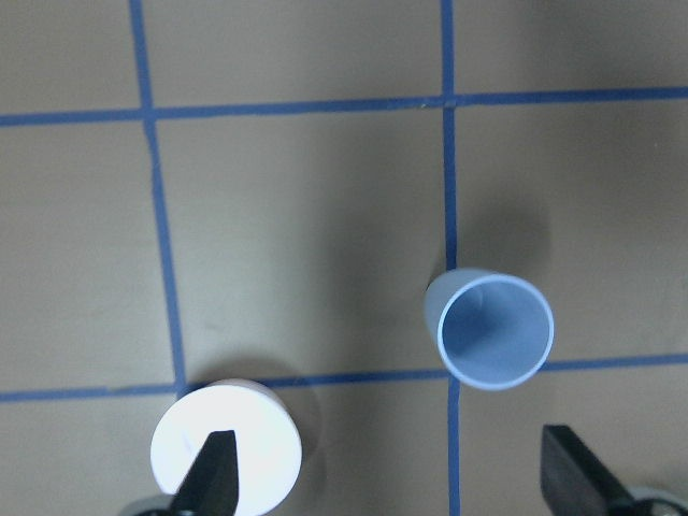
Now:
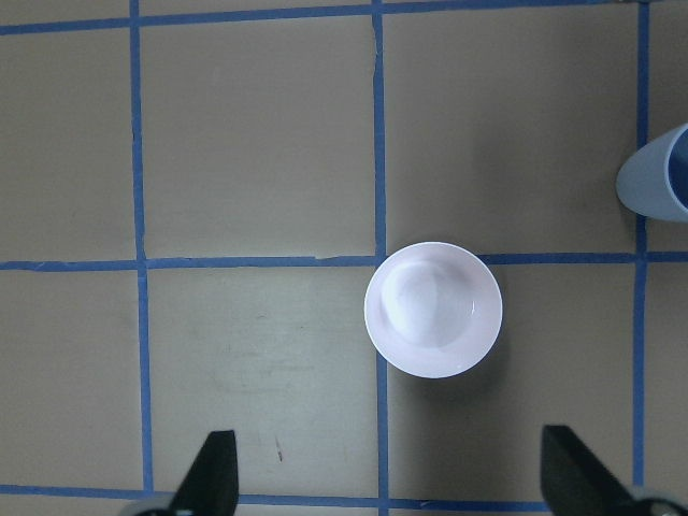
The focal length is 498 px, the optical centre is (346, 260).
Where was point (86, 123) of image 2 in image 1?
out of view
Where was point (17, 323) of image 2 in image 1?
out of view
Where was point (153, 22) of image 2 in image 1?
out of view
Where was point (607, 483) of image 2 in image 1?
on the gripper
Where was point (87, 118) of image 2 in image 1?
out of view
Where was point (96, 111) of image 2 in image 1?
out of view
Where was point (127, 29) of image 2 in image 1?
out of view
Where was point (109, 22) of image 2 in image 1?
out of view
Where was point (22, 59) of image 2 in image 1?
out of view
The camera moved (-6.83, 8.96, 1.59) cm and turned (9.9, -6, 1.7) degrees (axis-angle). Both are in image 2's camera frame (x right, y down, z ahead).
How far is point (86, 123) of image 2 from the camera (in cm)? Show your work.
Match in image 1: out of view, so can't triangulate
Estimated depth ≈ 50.1 cm
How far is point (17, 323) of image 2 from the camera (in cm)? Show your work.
Match in image 1: out of view, so can't triangulate
Estimated depth ≈ 51.7 cm
